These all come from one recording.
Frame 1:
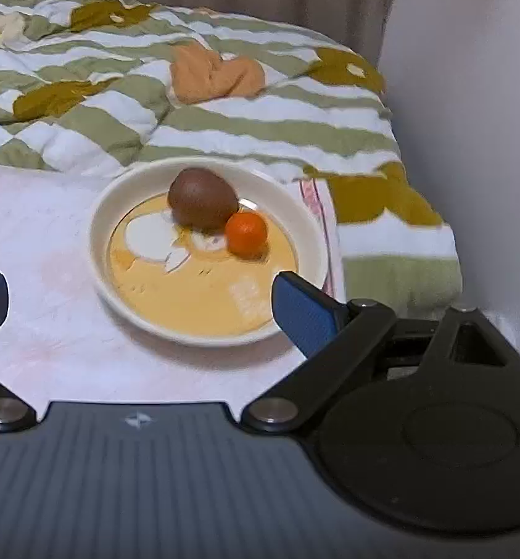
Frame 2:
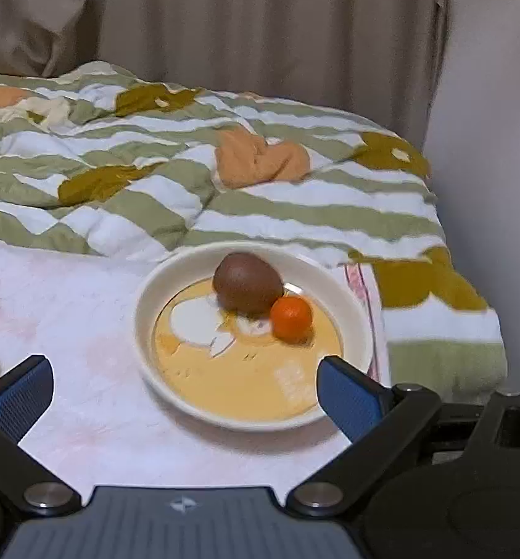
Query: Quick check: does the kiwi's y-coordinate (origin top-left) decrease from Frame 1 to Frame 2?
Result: No.
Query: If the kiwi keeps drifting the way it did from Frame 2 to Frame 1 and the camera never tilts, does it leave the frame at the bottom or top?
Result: Top.
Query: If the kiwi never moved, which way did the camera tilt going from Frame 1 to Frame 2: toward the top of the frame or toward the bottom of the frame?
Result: Toward the top of the frame.
